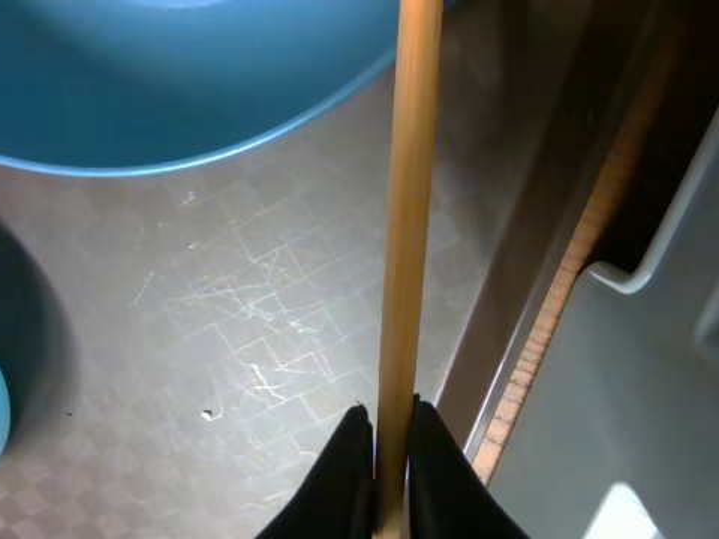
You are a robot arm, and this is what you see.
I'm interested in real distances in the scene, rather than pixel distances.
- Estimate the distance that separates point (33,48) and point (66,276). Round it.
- About 7 centimeters.
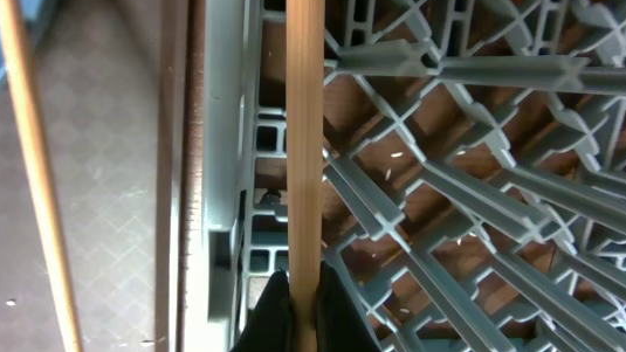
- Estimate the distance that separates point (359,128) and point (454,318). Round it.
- About 10 centimeters.
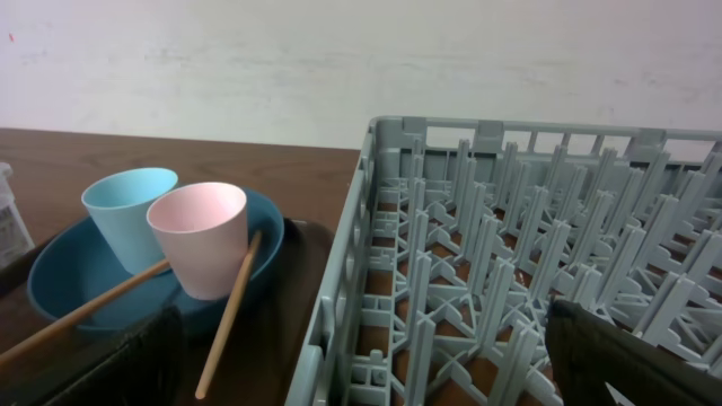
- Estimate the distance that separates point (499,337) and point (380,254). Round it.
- About 13 centimeters.
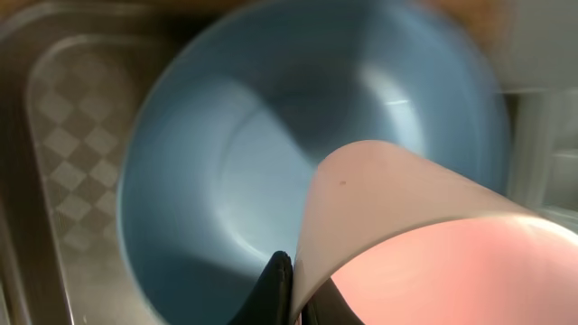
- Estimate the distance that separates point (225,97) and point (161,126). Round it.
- About 4 centimeters.
